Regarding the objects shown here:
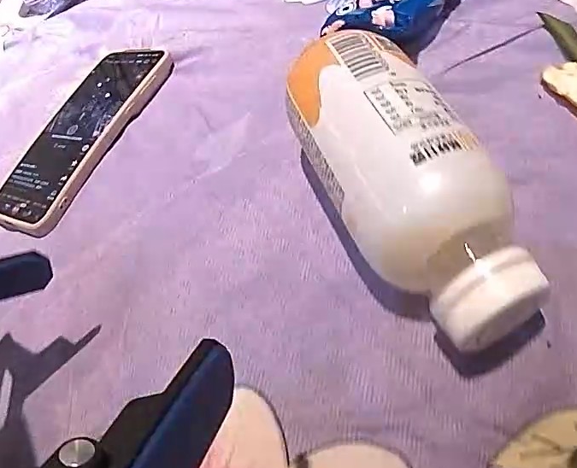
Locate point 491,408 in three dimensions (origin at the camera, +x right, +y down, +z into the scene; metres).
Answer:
(0.070, 0.064, 0.172)

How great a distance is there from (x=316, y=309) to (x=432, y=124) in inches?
3.49

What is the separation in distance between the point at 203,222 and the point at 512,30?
0.21 metres

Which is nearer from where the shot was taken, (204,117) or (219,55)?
(204,117)

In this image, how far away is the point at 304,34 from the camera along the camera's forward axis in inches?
13.65

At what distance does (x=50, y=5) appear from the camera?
55.1cm

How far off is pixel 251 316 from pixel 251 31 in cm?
23.5

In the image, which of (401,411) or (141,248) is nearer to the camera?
(401,411)

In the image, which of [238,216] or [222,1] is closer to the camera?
[238,216]

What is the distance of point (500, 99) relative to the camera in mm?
253

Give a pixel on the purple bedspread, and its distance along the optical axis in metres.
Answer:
[270,336], 0.217 metres

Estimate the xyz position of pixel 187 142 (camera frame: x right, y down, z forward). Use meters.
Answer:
(-0.063, -0.054, 0.314)

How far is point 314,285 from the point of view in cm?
22.4

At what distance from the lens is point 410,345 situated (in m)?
0.20

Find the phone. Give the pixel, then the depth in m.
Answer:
(82,140), 0.340 m

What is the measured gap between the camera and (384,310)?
208 millimetres

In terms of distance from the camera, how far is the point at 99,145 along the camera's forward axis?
330 mm

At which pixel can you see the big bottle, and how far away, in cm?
(407,178), 17.3 cm

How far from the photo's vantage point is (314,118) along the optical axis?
0.683ft

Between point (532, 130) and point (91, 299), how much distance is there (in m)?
0.24
